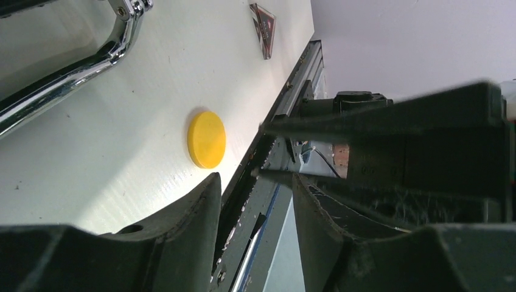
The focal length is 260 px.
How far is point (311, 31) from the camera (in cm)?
61.1
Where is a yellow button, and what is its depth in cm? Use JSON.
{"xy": [207, 132], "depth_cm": 22.4}
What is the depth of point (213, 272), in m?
0.237
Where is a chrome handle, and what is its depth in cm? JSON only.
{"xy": [25, 104], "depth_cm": 10.3}
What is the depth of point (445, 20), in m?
0.590
